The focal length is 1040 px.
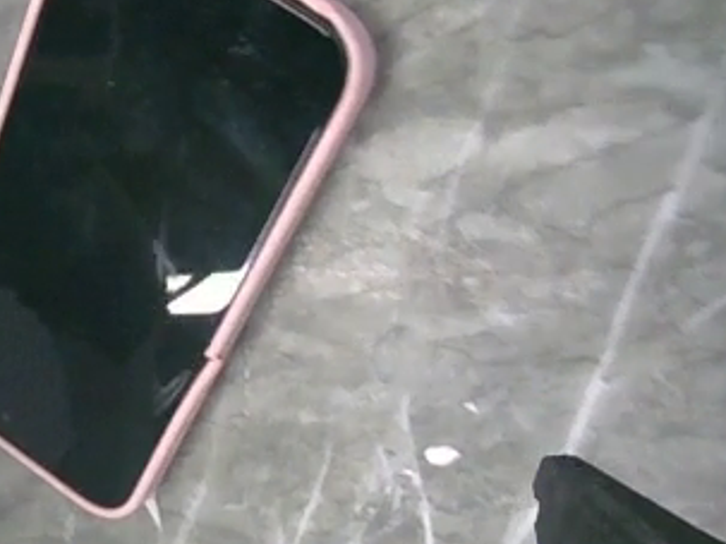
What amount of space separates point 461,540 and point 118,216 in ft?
0.369

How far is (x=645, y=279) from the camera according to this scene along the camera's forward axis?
0.215 meters

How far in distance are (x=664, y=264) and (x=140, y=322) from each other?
0.391 feet

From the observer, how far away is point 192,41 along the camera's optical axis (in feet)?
0.719

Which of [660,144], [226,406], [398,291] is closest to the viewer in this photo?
[660,144]

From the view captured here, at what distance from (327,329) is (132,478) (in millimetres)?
68

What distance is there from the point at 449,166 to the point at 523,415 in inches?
2.29

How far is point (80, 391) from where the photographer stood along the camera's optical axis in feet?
0.854

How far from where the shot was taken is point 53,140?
0.781 feet

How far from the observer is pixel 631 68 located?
0.664ft

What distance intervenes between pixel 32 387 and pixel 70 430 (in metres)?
0.015

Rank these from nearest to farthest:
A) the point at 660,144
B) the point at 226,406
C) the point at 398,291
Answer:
the point at 660,144
the point at 398,291
the point at 226,406

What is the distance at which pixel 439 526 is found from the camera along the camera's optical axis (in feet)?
0.825

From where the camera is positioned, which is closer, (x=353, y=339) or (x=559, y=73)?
(x=559, y=73)

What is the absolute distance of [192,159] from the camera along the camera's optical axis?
22.8 cm

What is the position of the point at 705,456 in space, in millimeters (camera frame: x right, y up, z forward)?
(71, -39, 223)

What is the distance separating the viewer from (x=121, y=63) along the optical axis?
22.6 centimetres

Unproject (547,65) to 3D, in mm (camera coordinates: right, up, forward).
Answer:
(35, 39, 207)

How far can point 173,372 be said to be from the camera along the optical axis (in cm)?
24.9

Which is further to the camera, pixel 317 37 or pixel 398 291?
pixel 398 291

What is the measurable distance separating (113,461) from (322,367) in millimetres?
63

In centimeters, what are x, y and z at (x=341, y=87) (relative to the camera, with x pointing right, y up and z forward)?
(-0.5, 3.7, 21.2)

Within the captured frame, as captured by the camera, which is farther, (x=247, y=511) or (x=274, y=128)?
(x=247, y=511)
